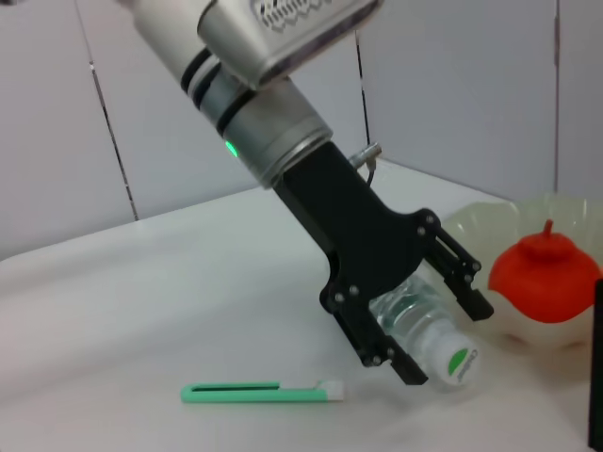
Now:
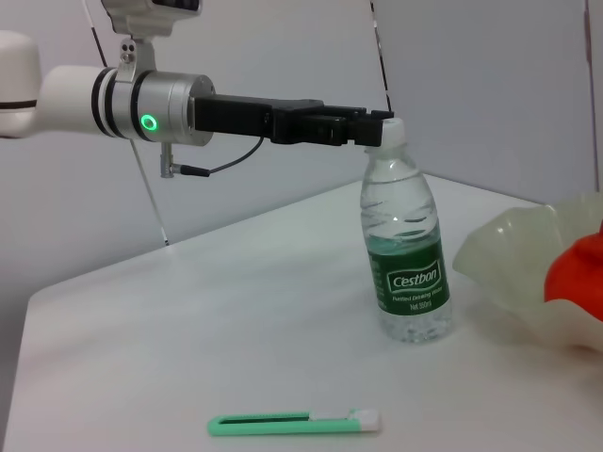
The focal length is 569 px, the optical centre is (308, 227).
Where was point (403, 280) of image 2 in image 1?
hidden
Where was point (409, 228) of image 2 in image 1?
hidden
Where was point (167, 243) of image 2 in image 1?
[136, 218]
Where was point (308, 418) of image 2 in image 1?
[278, 387]
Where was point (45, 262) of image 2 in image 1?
[12, 231]
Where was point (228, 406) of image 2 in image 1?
[201, 375]
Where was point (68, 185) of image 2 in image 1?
[38, 155]
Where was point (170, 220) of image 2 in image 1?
[140, 196]
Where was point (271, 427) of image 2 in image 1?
[244, 395]
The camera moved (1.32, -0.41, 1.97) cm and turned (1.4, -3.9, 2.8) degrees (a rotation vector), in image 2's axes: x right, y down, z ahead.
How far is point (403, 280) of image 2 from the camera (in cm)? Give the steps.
In image 1: hidden, so can't triangulate
Estimated depth ≈ 44.3 cm
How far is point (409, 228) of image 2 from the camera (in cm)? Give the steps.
In image 1: hidden, so can't triangulate
Estimated depth ≈ 43.3 cm
